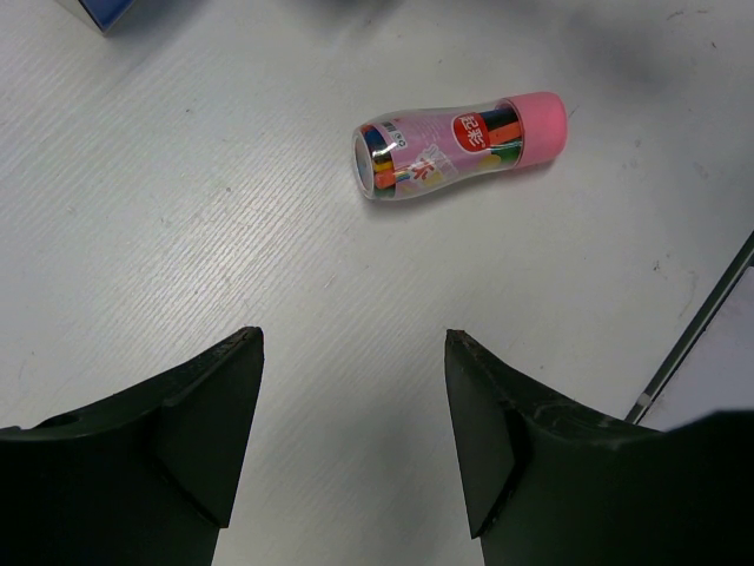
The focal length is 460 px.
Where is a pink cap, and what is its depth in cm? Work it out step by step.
Location: (540, 111)
Edge pixels: (535, 93), (544, 161)
Span in pixels = sqrt((544 - 535)^2 + (161 - 93)^2) = 69 px
True span: about 4.0 cm
Distance = focal length * true span / span in pixels = 460 * 4.0 / 69 = 26.7 cm
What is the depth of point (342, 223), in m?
0.288
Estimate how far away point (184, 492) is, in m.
0.089
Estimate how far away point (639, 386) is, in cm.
30.8
